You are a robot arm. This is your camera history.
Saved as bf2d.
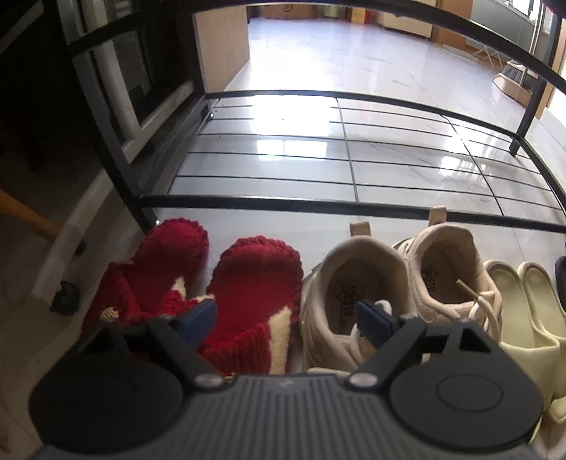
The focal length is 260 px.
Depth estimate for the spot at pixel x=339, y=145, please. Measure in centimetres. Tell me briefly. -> Roughly 43.2cm.
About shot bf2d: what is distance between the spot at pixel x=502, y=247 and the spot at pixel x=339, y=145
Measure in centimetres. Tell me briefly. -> They're about 32.7cm apart.
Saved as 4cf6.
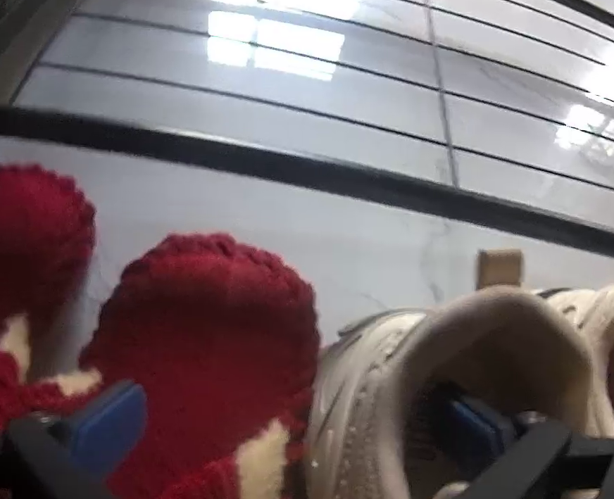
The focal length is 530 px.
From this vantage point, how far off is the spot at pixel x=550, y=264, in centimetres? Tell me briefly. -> That's 30.0cm.
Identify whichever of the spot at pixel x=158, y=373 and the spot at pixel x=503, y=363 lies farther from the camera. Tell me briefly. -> The spot at pixel x=158, y=373 lies farther out.
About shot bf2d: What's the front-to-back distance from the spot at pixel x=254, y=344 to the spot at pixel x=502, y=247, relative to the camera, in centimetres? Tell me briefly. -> The spot at pixel x=502, y=247 is farther by 10.2cm.
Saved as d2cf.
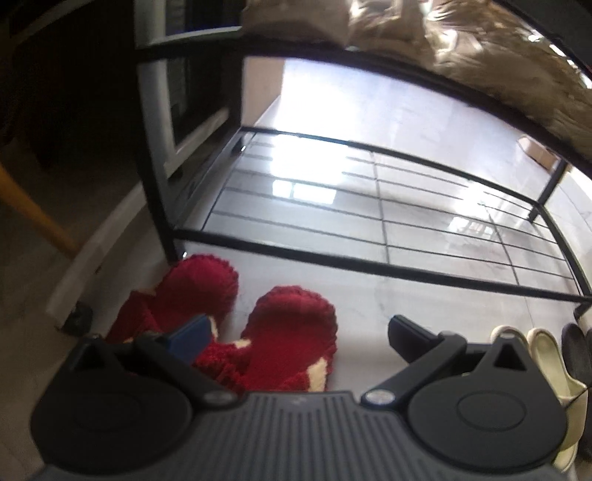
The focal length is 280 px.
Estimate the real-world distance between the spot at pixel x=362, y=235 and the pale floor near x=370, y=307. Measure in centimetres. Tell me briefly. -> They're about 12.6cm apart.
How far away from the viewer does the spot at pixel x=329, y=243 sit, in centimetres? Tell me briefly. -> Close to 39.3cm.
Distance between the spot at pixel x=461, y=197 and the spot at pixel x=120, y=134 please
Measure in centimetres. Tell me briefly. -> 72.0cm or so.
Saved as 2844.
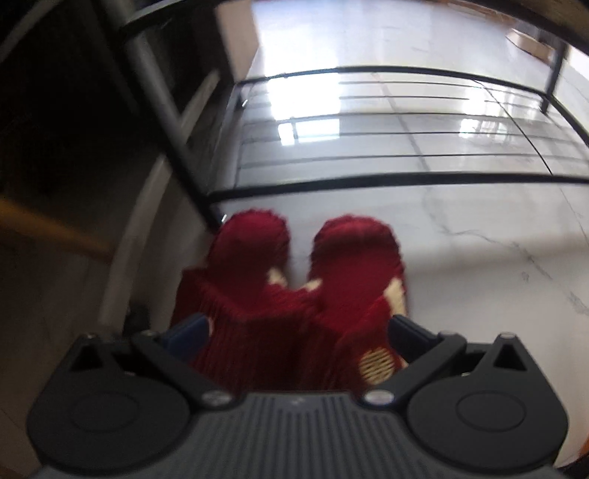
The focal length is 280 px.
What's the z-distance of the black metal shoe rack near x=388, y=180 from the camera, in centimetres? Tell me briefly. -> Roughly 29.2cm.
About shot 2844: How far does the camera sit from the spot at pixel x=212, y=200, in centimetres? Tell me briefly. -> Its depth is about 29.9cm.
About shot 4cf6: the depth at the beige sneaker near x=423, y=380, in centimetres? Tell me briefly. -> I'd say 14.7cm.
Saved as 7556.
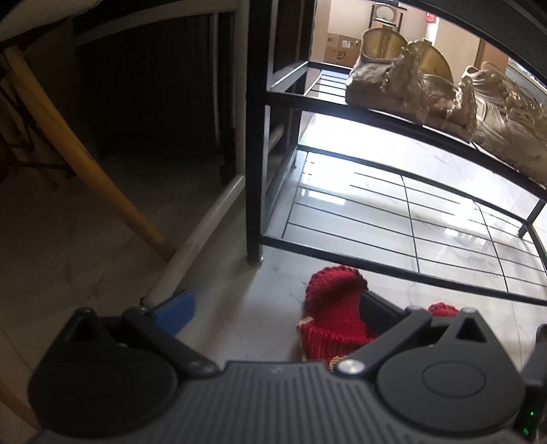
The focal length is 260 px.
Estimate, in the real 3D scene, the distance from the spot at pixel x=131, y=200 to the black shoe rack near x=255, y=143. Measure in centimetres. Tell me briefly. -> It comes to 37.6cm.
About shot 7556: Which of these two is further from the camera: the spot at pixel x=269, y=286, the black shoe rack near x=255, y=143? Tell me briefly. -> It's the spot at pixel x=269, y=286.
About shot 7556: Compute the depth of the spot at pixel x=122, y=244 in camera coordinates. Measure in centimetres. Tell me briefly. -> Roughly 40.1cm.
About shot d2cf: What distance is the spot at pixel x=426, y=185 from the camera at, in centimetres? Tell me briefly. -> About 54.4cm.
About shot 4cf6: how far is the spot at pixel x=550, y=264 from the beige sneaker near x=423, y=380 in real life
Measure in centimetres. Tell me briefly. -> Roughly 19.5cm in a straight line.
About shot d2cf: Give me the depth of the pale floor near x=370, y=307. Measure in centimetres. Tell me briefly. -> The camera is 33.0cm from the pale floor near x=370, y=307.
